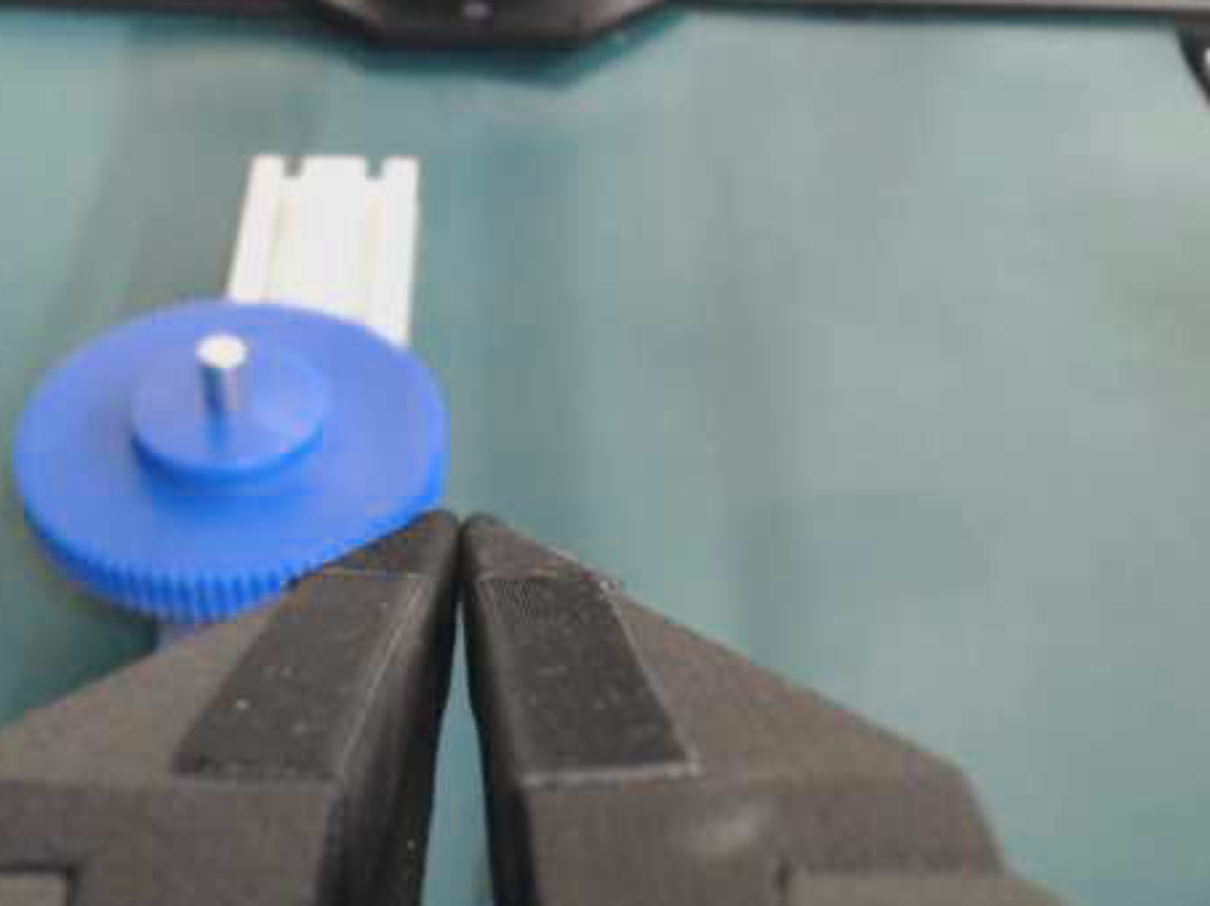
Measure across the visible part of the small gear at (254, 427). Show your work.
Actual size ~ 12.2 cm
Opposite edges: (41, 541), (402, 350)
Size in the image = sqrt((402 - 41)**2 + (541 - 350)**2) = 408 px
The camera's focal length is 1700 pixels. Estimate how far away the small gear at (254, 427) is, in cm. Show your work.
Depth = focal length * actual size / size in the image = 1700 * 12.2 / 408 = 50.8 cm
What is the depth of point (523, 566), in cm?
14.3
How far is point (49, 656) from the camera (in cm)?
49.1
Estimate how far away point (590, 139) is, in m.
0.728
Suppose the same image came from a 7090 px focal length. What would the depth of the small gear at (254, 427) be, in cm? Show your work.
Depth = focal length * actual size / size in the image = 7090 * 12.2 / 408 = 212.0 cm
